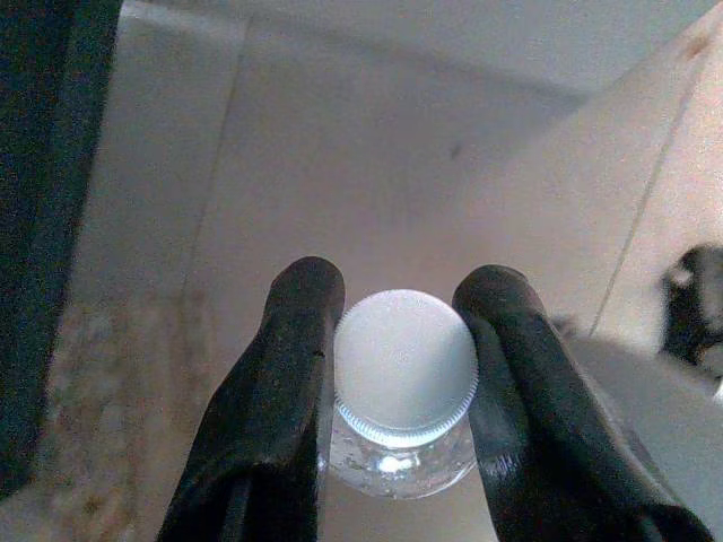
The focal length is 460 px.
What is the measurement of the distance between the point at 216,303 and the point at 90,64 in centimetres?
37.5

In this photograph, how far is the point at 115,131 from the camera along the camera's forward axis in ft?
2.229

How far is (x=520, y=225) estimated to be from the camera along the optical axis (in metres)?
0.622

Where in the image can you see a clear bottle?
(404, 374)

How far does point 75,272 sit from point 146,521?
39.9 cm

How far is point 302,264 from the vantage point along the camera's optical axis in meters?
0.104

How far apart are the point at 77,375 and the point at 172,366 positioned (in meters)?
0.156

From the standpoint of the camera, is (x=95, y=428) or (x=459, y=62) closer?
(x=459, y=62)

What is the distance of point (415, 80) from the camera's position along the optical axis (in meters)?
0.620

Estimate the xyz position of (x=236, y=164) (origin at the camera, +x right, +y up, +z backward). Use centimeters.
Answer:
(-18.6, 15.3, -66.8)

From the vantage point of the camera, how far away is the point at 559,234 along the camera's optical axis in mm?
618

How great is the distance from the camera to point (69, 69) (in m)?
0.613

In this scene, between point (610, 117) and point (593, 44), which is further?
point (610, 117)

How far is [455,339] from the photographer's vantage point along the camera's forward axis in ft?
0.284

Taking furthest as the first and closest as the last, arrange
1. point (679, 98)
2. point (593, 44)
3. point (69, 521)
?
point (69, 521), point (679, 98), point (593, 44)

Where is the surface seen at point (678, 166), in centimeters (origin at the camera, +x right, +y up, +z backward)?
(40.4, 13.4, -59.1)

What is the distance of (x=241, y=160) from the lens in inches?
26.23

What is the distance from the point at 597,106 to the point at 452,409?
2.070 feet
